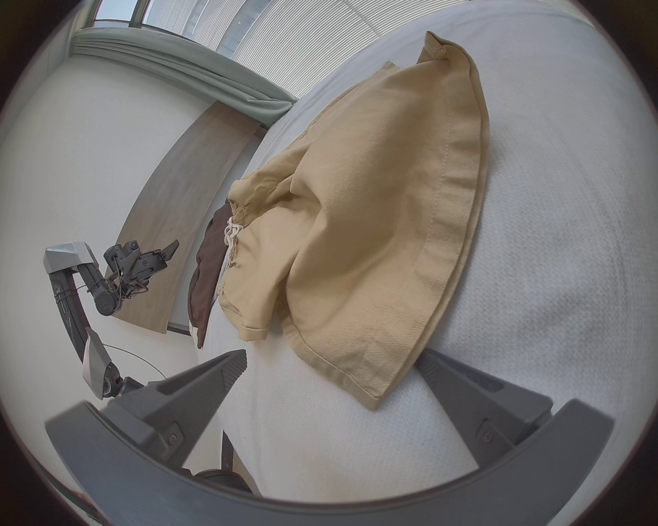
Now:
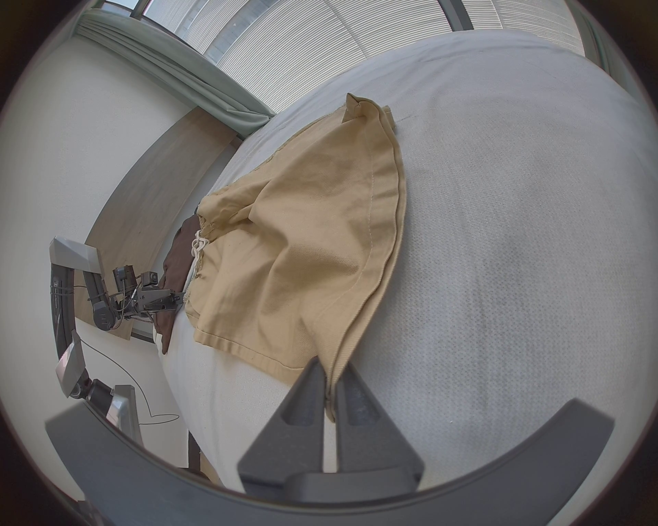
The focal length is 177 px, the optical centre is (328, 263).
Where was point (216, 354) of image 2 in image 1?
[257, 350]
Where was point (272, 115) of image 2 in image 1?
[296, 100]
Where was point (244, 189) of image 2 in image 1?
[283, 157]
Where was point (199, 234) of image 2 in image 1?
[232, 221]
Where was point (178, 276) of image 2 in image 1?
[212, 267]
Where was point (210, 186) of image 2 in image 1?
[239, 178]
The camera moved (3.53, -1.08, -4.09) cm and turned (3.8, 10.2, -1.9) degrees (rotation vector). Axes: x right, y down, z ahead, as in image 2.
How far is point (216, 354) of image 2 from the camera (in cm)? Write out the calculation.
Match in image 1: (257, 350)
Lens distortion: too large to triangulate
Estimated depth ≈ 18.4 cm
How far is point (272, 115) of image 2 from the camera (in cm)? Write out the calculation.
Match in image 1: (296, 100)
Lens distortion: too large to triangulate
Estimated depth ≈ 96.4 cm
